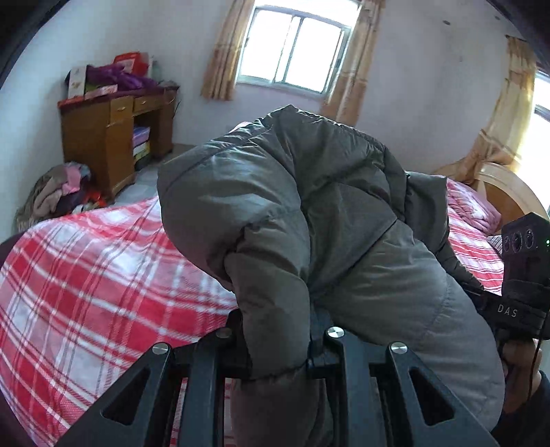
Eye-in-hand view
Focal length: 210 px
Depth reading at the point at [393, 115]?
approximately 72.0 in

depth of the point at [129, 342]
approximately 6.1 in

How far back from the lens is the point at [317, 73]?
approximately 67.7 in

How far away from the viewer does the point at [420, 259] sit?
approximately 4.7 in

